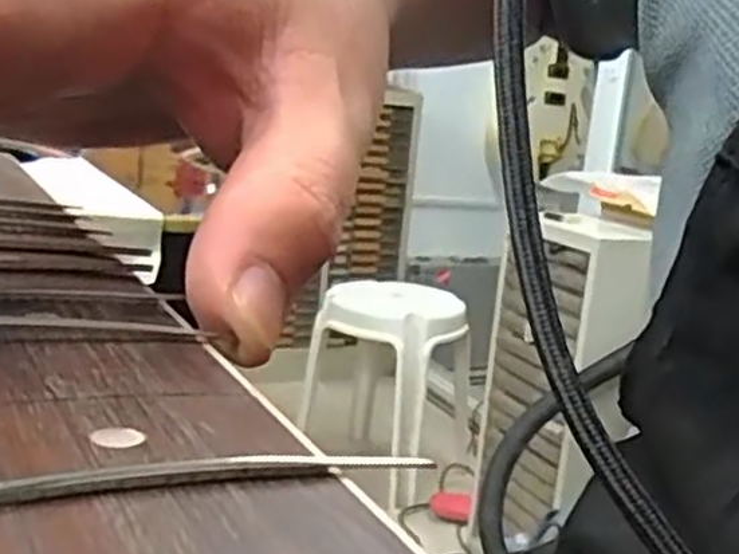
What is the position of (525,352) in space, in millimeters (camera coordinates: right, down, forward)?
(290, 140, 1685)

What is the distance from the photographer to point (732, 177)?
203 mm

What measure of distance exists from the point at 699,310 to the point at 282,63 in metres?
0.120

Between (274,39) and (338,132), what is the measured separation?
23 millimetres

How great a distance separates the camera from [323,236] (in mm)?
176

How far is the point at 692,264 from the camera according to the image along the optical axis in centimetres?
22.7

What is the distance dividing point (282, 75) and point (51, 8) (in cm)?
4.9

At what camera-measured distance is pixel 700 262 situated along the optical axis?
223 mm

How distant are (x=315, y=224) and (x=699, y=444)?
13.0cm

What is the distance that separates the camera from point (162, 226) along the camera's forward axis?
326mm

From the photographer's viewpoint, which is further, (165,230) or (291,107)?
(165,230)

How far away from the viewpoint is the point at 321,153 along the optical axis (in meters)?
0.185

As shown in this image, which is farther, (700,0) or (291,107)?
(700,0)

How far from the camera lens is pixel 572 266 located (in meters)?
1.555

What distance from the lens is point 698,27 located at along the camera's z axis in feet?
0.892

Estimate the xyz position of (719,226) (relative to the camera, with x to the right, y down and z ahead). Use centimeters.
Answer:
(8.2, -1.2, 21.1)

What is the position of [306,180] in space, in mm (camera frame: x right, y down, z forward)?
(-12, -18, 176)

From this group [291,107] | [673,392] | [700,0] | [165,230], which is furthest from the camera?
[165,230]

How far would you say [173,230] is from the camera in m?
0.330

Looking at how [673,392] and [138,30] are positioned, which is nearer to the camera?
[138,30]

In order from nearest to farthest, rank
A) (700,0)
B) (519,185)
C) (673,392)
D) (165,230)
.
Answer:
(519,185)
(673,392)
(700,0)
(165,230)

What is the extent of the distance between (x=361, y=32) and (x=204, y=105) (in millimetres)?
41

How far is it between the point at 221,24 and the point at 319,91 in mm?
23
